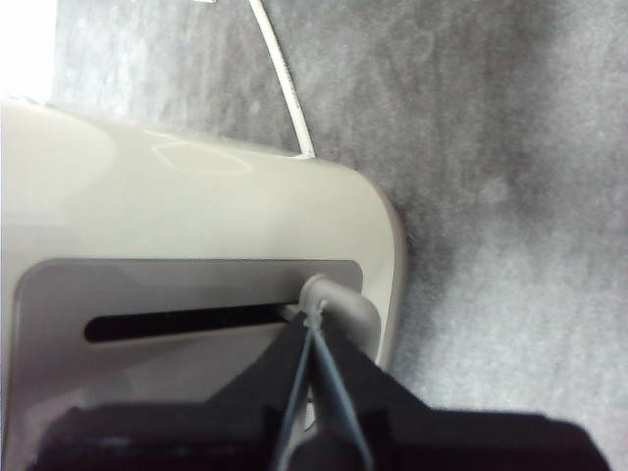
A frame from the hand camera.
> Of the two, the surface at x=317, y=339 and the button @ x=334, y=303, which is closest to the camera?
the surface at x=317, y=339
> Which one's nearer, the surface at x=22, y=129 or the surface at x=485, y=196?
the surface at x=22, y=129
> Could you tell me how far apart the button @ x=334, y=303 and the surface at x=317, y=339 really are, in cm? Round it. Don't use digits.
three centimetres
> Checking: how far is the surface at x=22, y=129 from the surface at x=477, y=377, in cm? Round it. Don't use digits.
seventeen centimetres
